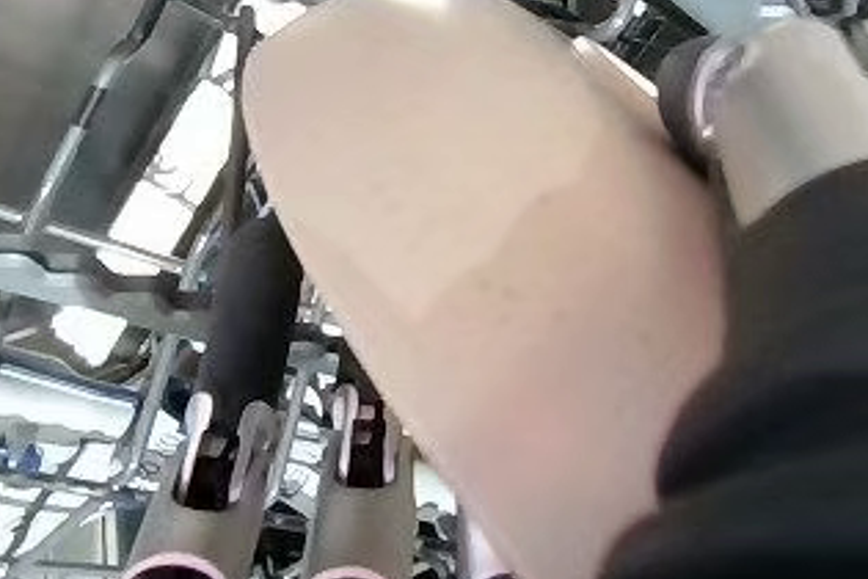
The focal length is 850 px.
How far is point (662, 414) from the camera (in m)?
0.068
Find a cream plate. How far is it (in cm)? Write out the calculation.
Location: (467, 274)
Edges: (377, 388), (699, 185)
Size in pixels = √((699 - 377)² + (388 - 185)²) = 381 px
True size ≈ 3.7 cm
Distance from the camera = focal length × true size / size in pixels = 850 × 3.7 / 381 = 8.3 cm
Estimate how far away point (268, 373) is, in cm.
11.1
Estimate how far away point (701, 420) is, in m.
0.060
